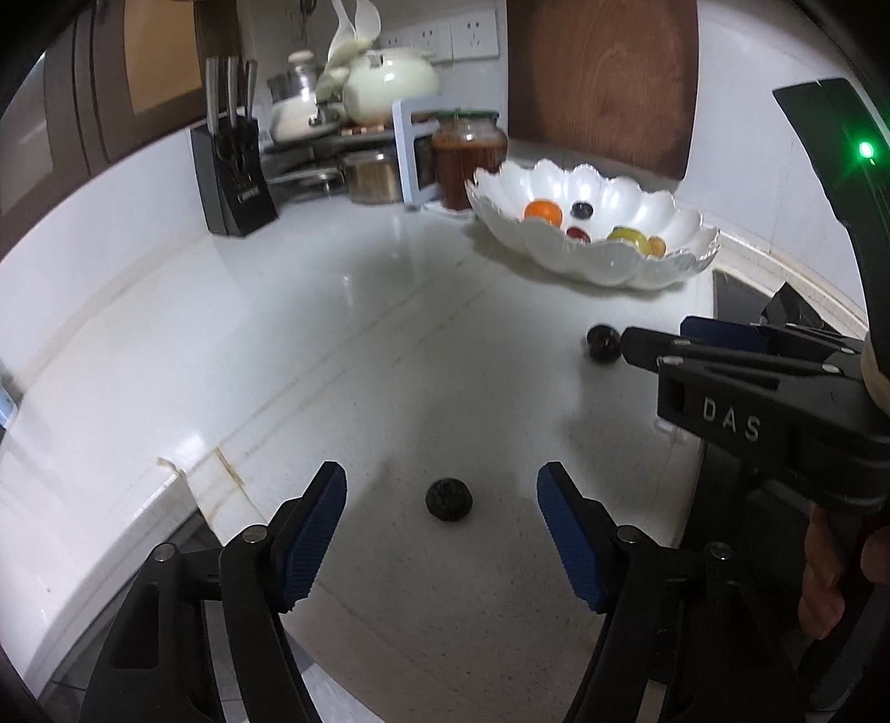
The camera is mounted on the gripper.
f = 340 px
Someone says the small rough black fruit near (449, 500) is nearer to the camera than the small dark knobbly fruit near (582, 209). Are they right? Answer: yes
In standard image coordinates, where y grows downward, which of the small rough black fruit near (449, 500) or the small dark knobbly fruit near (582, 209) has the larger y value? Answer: the small rough black fruit
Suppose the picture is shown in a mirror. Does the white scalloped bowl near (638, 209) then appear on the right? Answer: no
